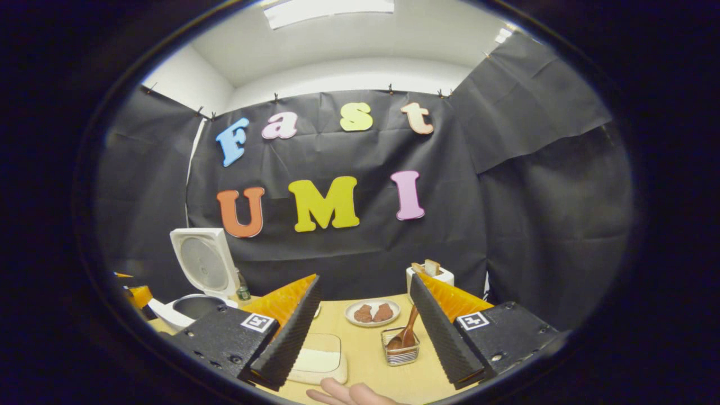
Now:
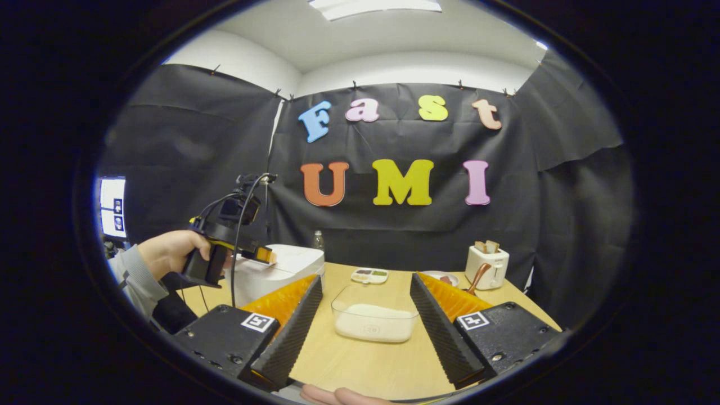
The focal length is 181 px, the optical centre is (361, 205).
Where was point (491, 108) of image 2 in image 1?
[422, 112]
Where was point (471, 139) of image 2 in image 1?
[398, 148]
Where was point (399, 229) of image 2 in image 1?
[326, 255]
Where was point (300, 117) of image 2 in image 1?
[218, 137]
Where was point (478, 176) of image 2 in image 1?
[409, 187]
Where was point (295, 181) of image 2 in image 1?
[212, 212]
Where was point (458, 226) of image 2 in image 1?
[393, 244]
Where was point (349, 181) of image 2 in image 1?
[266, 208]
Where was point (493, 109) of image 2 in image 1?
[424, 112]
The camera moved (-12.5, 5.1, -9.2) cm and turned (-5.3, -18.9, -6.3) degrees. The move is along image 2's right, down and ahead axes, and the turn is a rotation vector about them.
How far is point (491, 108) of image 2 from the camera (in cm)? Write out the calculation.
Same point in image 1: (422, 112)
Lens distortion: too large to triangulate
Estimated depth ≈ 85.7 cm
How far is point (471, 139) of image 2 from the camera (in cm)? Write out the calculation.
Same point in image 1: (398, 148)
Lens distortion: too large to triangulate
Estimated depth ≈ 91.8 cm
